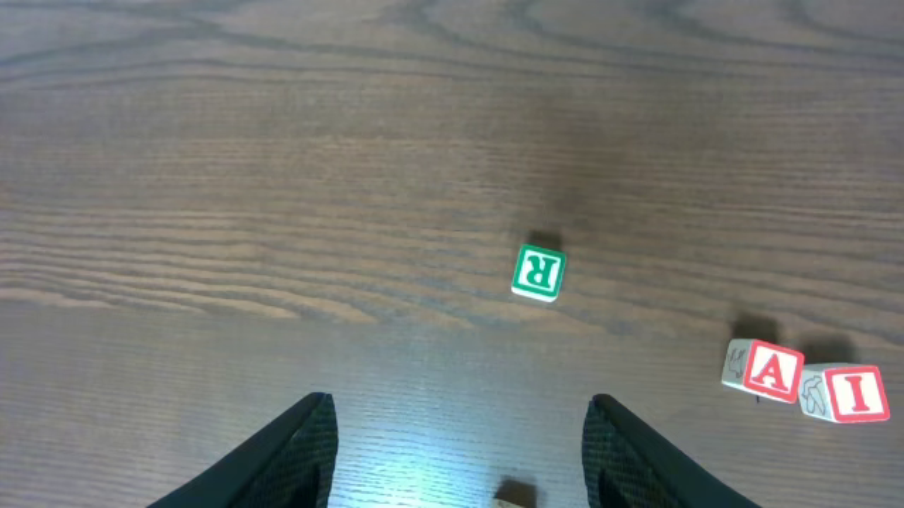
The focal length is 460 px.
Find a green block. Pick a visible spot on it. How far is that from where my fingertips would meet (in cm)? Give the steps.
Where the fingertips would meet: at (451, 416), depth ≈ 9.5 cm
Green block: at (541, 261), depth ≈ 29.5 cm
Ahead = object depth - fingertip depth = 29.5 - 9.5 = 20.0 cm
Right of the fingertips ≈ 5.6 cm
Down from the fingertips ≈ -2.9 cm
Straight-line distance = √(ahead² + right² + down²) = √(20.0² + 5.6² + (-2.9)²) = 21.0 cm
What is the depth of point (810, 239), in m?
0.306
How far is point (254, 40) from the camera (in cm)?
38.8
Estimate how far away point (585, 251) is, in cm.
32.3
